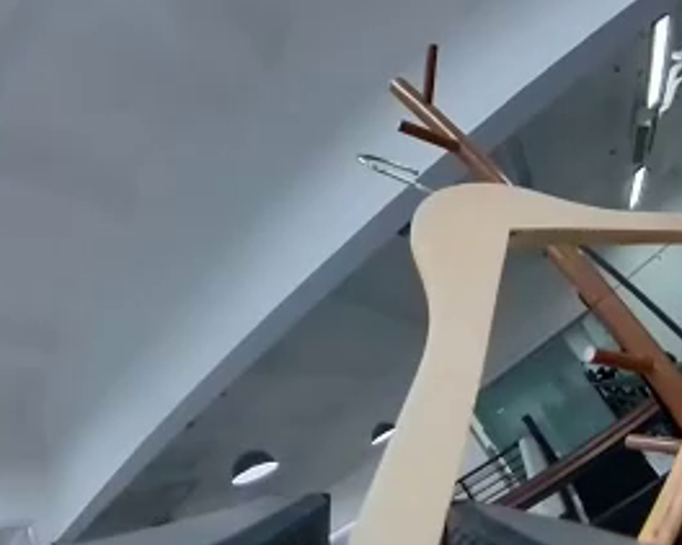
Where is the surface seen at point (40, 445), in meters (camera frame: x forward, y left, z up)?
(3.176, 3.014, -1.609)

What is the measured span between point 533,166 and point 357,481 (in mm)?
5819

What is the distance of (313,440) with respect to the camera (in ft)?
22.67

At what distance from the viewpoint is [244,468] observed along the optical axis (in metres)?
3.73

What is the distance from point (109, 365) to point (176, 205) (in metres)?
1.25

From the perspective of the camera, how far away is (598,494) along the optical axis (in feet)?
14.64

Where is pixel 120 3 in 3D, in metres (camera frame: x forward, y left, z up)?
(1.724, 1.167, 1.395)

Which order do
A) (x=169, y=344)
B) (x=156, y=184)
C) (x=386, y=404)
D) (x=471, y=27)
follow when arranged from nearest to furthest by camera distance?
(x=471, y=27) → (x=169, y=344) → (x=156, y=184) → (x=386, y=404)

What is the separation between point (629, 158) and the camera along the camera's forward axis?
469.8 centimetres

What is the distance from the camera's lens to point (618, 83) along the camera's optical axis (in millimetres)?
3412

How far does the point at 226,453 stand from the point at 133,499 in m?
1.71

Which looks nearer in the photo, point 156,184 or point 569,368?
point 156,184

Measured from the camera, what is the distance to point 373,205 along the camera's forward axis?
1608 millimetres

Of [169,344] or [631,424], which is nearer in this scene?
[631,424]

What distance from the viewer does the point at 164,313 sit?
2.32 metres

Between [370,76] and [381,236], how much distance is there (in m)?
0.84

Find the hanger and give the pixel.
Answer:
(435, 411)

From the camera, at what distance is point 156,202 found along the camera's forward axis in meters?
2.66
